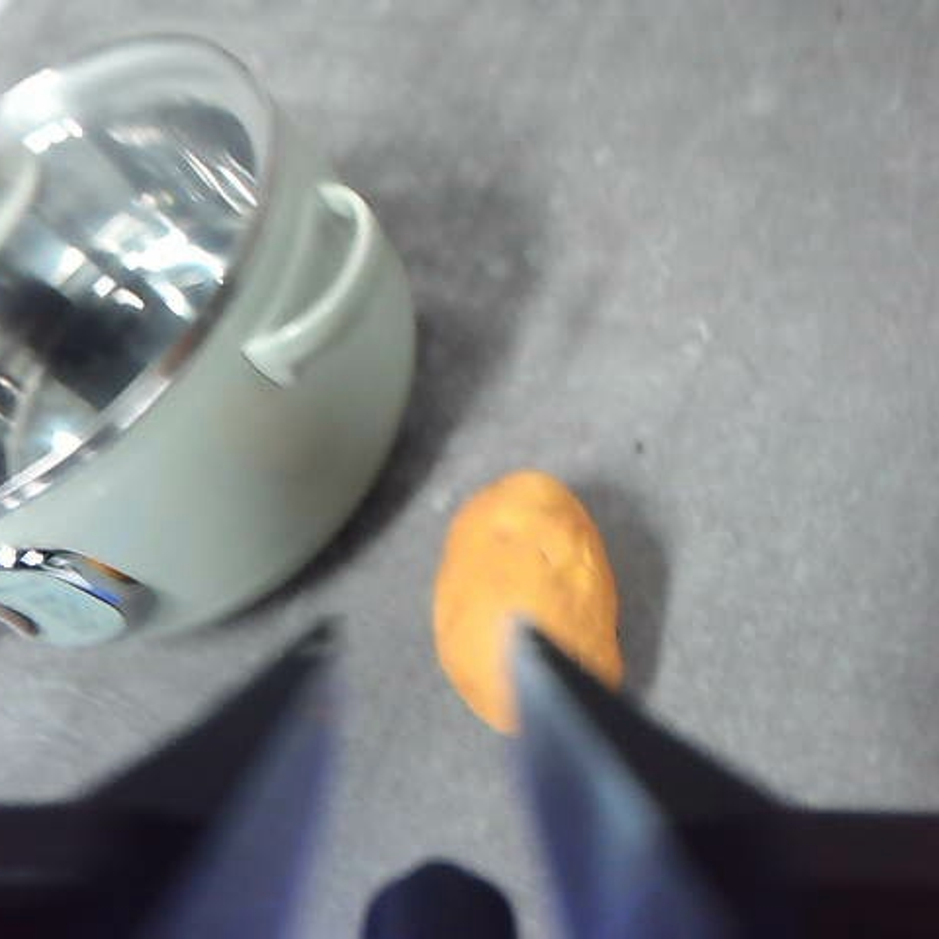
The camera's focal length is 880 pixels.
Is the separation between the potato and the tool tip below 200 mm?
Yes.
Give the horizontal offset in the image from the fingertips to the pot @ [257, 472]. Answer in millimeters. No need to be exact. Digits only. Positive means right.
-62
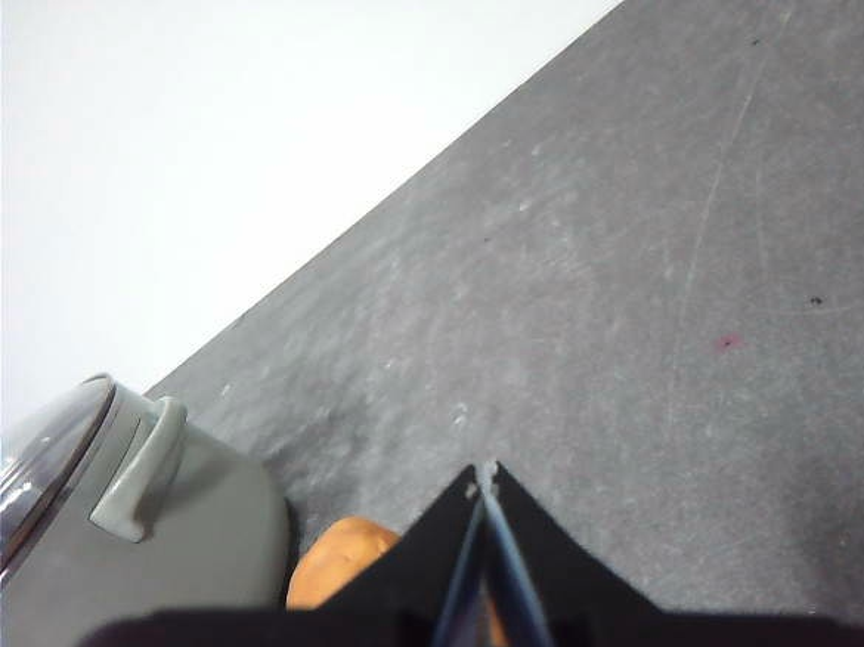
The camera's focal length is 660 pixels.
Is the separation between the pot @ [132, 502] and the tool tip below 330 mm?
Yes.
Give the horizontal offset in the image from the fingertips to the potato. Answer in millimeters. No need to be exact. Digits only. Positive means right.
-57
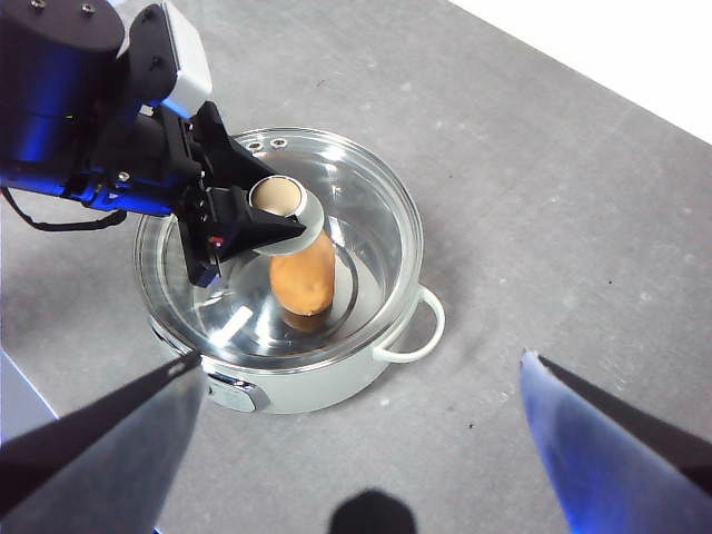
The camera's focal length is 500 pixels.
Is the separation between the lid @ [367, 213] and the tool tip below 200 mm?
No.
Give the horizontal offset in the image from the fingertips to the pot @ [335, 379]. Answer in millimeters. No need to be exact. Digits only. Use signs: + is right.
-23
